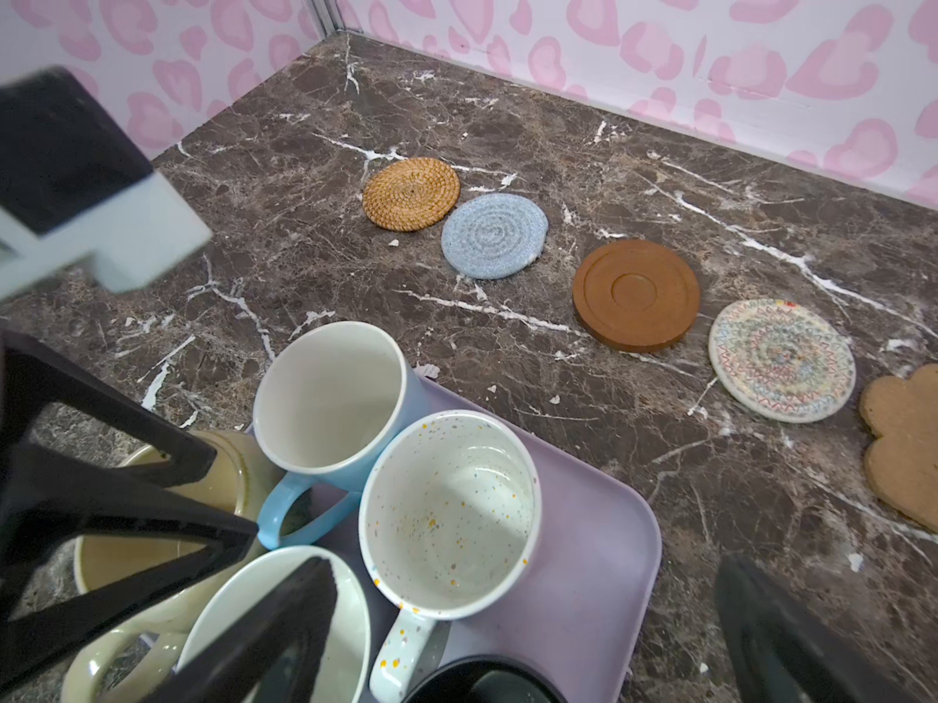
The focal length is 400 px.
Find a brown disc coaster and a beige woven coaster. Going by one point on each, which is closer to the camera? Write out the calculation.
Brown disc coaster: at (636, 294), depth ≈ 35.1 cm
Beige woven coaster: at (410, 196), depth ≈ 43.2 cm
Compare the depths: 35.1 < 43.2
Closer: brown disc coaster
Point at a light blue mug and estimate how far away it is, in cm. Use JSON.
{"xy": [339, 396], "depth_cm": 26.2}
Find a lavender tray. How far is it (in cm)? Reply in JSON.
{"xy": [566, 623], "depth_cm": 24.5}
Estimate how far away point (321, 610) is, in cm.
8.9
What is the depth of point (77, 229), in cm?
10.0
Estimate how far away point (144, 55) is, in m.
0.506
